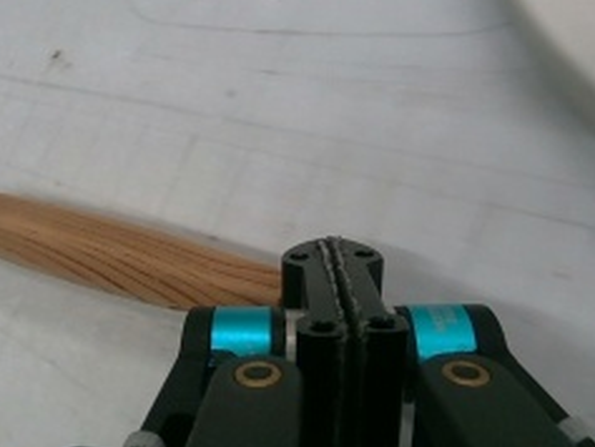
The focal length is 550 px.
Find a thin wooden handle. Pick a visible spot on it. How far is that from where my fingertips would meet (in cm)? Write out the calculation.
Where the fingertips would meet: pixel (314, 297), depth ≈ 11.2 cm
Thin wooden handle: pixel (116, 257), depth ≈ 11.3 cm
Ahead = object depth - fingertip depth = 11.3 - 11.2 = 0.1 cm
Right of the fingertips ≈ -4.1 cm
Down from the fingertips ≈ -0.8 cm
Total distance = √(ahead² + right² + down²) = √(0.1² + (-4.1)² + (-0.8)²) = 4.2 cm
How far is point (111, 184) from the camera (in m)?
0.154
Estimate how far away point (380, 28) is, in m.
0.123
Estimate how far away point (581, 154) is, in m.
0.094
